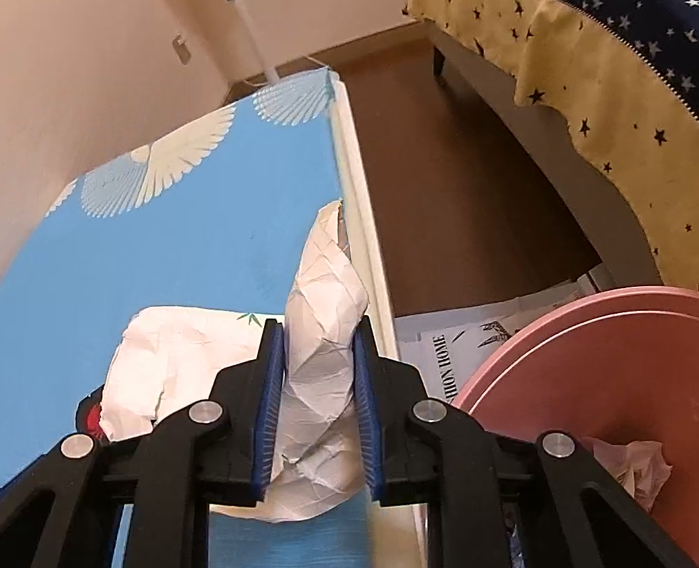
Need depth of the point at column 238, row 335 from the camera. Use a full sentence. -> The camera is separated from the point at column 238, row 335 by 141 mm.
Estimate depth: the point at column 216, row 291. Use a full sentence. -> From the viewpoint of this photo, the point at column 216, row 291 is 288 mm away.
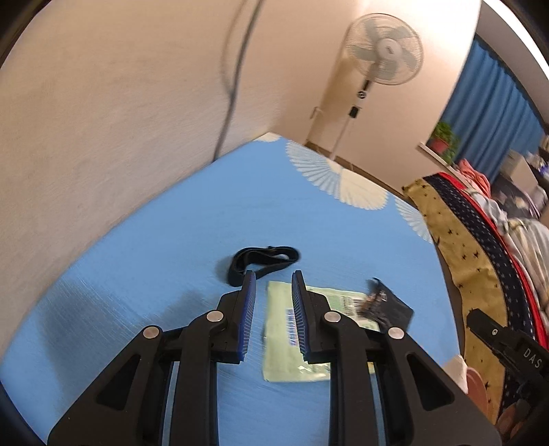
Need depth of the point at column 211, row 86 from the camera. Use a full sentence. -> The camera is separated from the point at column 211, row 86 by 200 mm.
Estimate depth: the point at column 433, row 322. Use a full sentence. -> From the viewpoint of this photo, the point at column 433, row 322 is 216 mm away.
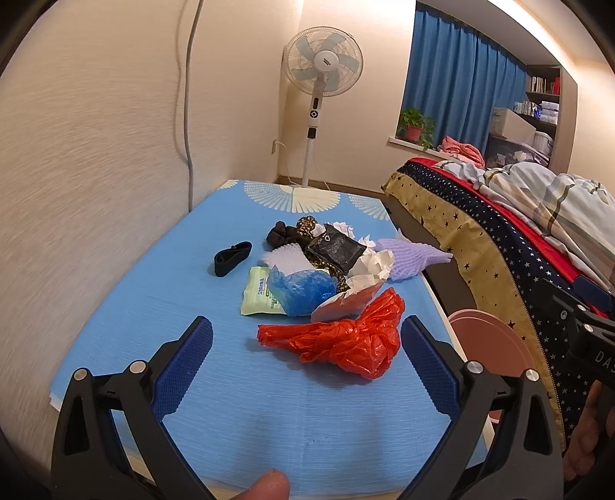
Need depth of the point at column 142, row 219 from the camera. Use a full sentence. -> The camera is separated from the point at column 142, row 219 by 297 mm.
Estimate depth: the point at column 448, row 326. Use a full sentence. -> From the viewpoint of this photo, the point at column 448, row 326 is 282 mm away.
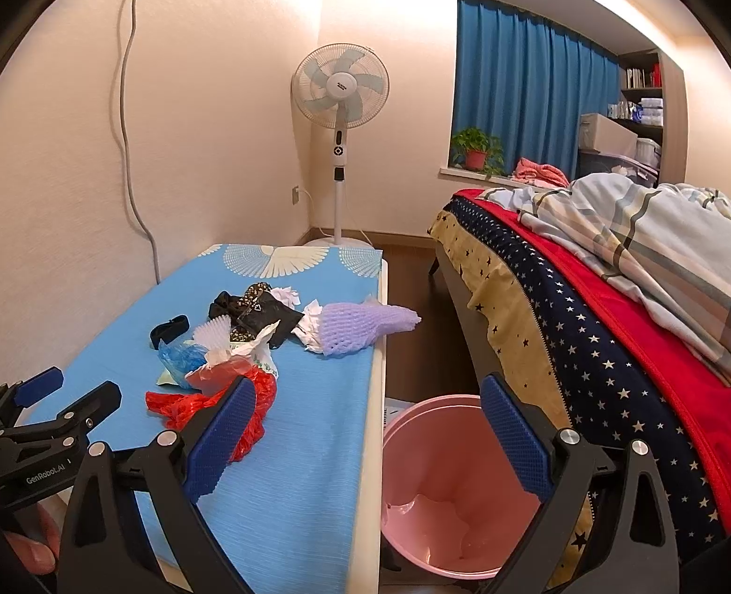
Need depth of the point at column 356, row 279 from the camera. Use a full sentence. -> The camera is separated from the point at column 356, row 279 by 564 mm.
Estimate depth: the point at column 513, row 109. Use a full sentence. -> From the viewpoint of this photo, the point at column 513, row 109 is 1699 mm away.
